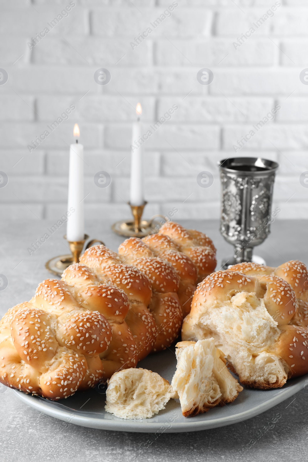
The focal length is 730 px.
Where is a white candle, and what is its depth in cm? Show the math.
Location: (75, 192)
Edges: (75, 239), (76, 124)
Size in pixels = √((76 − 75)² + (239 − 124)²) = 115 px
Physical size ≈ 15.0 cm
Depth = focal length × physical size ÷ size in pixels = 730 × 15.0 ÷ 115 = 95.2 cm
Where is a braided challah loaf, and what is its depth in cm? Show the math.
Location: (193, 247)
Edges: (168, 223), (214, 268)
Size in pixels = √((214 − 168)² + (268 − 223)²) = 64 px
Physical size ≈ 8.0 cm
Depth = focal length × physical size ÷ size in pixels = 730 × 8.0 ÷ 64 = 91.2 cm
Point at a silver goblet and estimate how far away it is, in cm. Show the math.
Location: (246, 204)
Edges: (240, 262), (249, 157)
Size in pixels = √((249 − 240)² + (262 − 157)²) = 105 px
Physical size ≈ 13.8 cm
Depth = focal length × physical size ÷ size in pixels = 730 × 13.8 ÷ 105 = 95.9 cm
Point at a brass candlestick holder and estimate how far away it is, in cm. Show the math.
Location: (69, 258)
Edges: (48, 270), (97, 239)
Size in pixels = √((97 − 48)² + (270 − 239)²) = 58 px
Physical size ≈ 7.7 cm
Depth = focal length × physical size ÷ size in pixels = 730 × 7.7 ÷ 58 = 96.9 cm
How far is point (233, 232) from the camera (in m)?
0.964
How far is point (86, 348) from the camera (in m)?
0.703
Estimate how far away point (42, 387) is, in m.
0.684
